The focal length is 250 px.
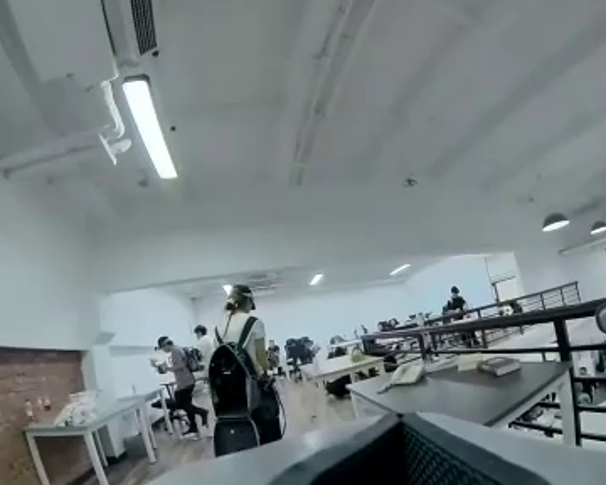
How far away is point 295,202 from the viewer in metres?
4.107

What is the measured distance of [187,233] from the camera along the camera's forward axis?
372.7 cm

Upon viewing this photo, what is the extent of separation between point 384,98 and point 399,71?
1.310 feet

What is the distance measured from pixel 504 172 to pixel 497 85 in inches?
82.58

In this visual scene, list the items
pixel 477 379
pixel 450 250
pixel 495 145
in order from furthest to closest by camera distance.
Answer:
pixel 450 250 → pixel 495 145 → pixel 477 379

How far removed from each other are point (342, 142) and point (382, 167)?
88.8 centimetres

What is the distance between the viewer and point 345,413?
2.999 meters

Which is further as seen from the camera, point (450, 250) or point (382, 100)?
point (450, 250)

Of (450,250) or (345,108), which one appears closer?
(345,108)

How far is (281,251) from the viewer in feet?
12.596

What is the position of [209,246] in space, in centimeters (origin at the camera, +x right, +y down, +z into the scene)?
(-130.4, 3.8, 370.8)

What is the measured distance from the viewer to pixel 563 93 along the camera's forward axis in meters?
2.136

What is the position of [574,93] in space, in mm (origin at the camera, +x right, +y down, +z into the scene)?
(3448, -2406, 2051)

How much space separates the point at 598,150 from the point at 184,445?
8632mm

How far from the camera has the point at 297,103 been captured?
111.13 inches

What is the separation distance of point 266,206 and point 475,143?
3.400m

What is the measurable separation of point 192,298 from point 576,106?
29.042 feet

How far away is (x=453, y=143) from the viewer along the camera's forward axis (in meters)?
3.438

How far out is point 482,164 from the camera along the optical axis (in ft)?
12.184

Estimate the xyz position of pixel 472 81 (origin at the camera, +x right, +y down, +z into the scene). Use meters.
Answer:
(1.860, -2.107, 2.472)

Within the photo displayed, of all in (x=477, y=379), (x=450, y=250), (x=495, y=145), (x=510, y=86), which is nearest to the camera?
(x=477, y=379)

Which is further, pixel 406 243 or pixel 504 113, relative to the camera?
pixel 406 243

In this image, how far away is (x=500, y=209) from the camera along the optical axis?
460.8cm
